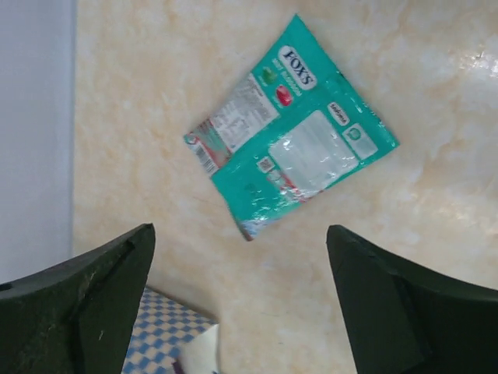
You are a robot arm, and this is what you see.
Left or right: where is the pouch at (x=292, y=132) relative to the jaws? right
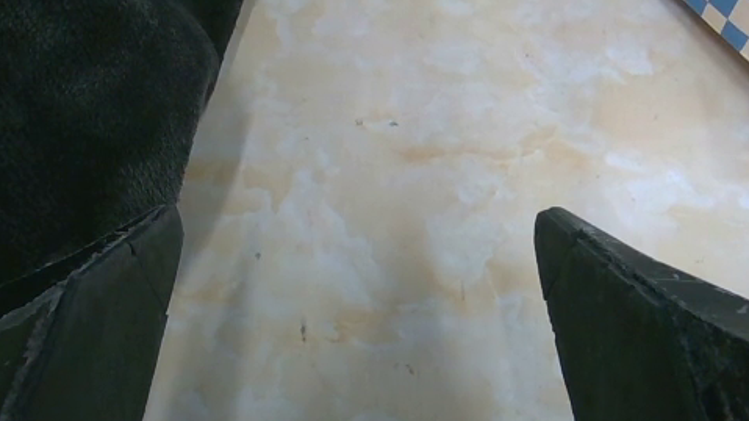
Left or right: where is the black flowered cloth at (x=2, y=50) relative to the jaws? left
